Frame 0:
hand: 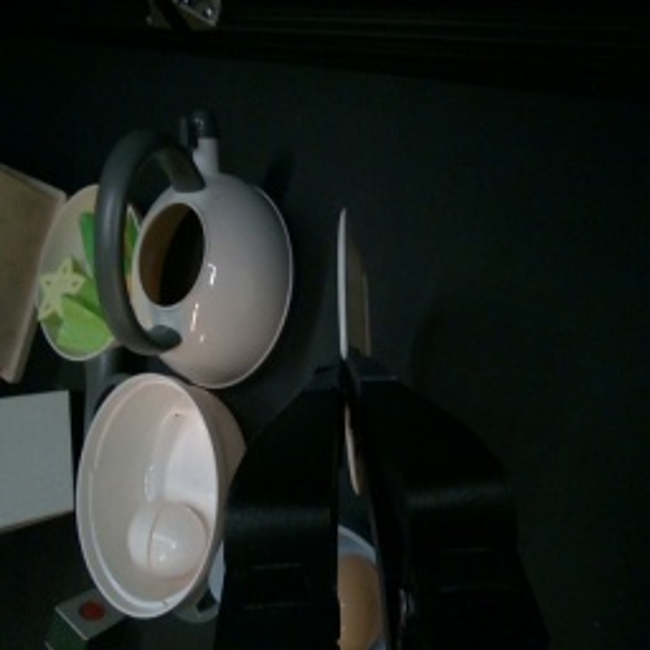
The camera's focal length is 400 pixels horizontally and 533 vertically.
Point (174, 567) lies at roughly 30.2 cm from the camera.
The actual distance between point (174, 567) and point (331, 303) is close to 19.9 cm.
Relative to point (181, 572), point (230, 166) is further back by 9.7 cm.
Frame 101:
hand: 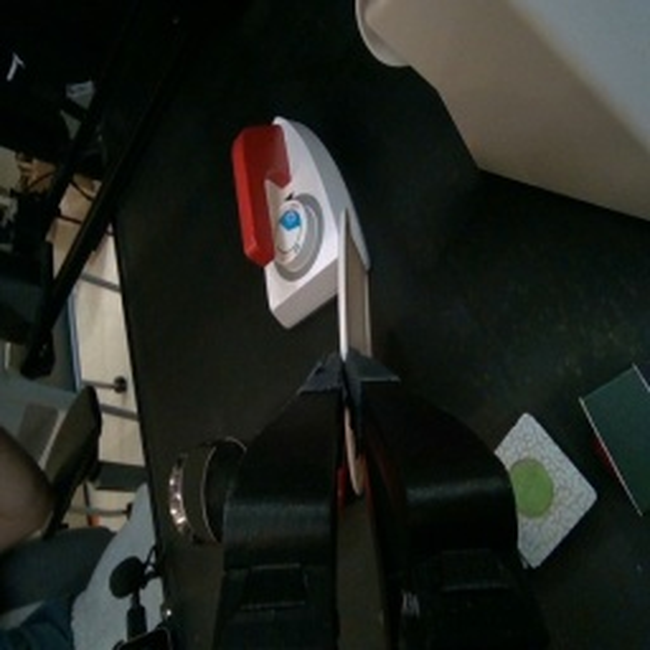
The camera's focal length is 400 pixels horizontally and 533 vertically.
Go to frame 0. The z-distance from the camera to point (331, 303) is 34.3 cm.
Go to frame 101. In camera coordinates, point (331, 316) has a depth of 30.0 cm.
